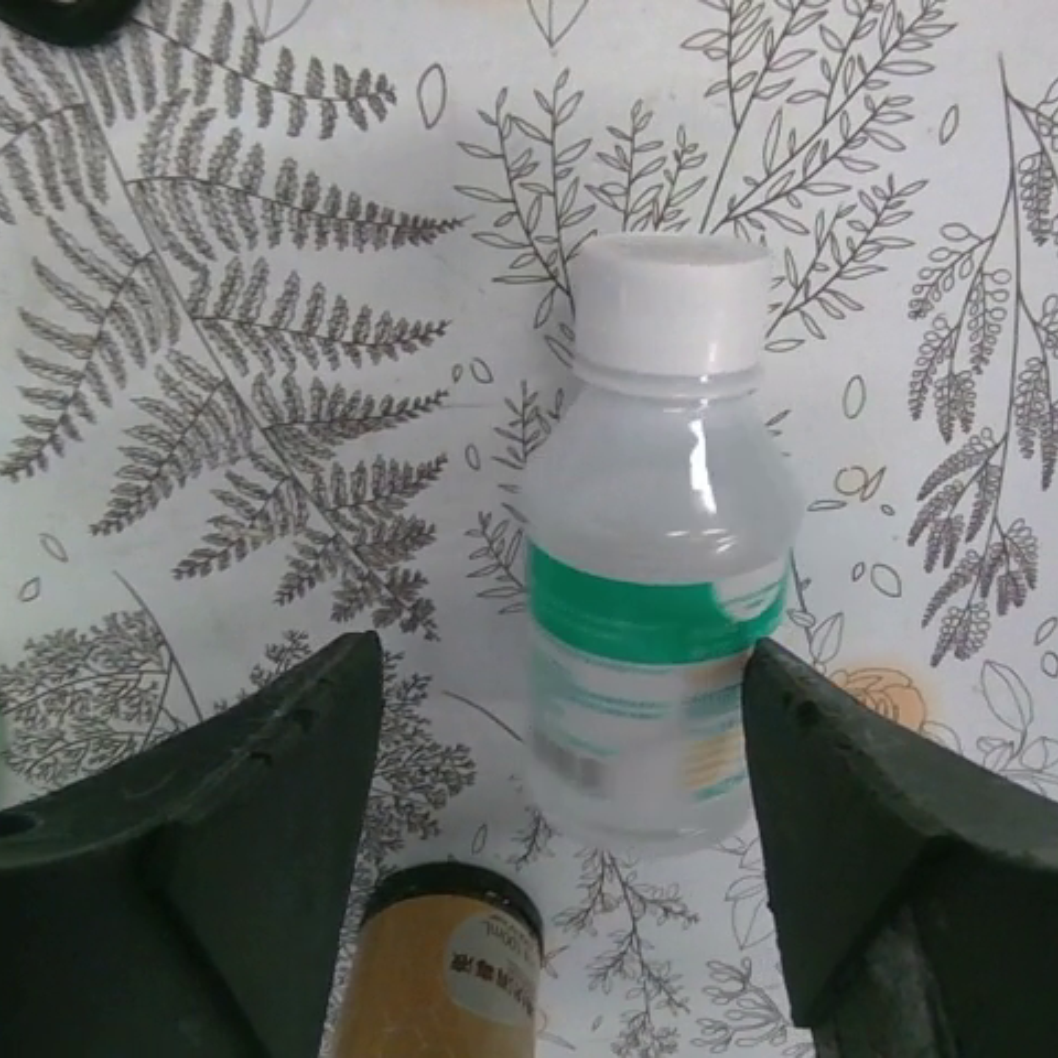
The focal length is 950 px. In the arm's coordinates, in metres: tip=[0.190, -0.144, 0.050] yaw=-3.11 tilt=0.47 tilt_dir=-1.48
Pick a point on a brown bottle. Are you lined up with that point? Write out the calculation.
Brown bottle: at (446, 964)
Where the gripper would land: (558, 647)
Gap right in the picture: about -0.025 m
Gap up in the picture: about -0.085 m
Picture right, in the arm's axes = (cos(yaw), sin(yaw)) = (cos(-3.11), sin(-3.11)) = (-1.000, -0.032)
Picture up, in the arm's axes = (-sin(yaw), cos(yaw)) = (0.032, -1.000)
Move = gap right * picture right + gap up * picture up = -0.025 * (-1.000, -0.032) + (-0.085) * (0.032, -1.000) = (0.022, 0.086) m
Target = tip + move = (0.190, -0.144) + (0.022, 0.086) = (0.212, -0.058) m
Length of the move = sqrt(0.022^2 + 0.086^2) = 0.089 m
Lined up (within 0.02 m)? 0.089 >= 0.02, so no
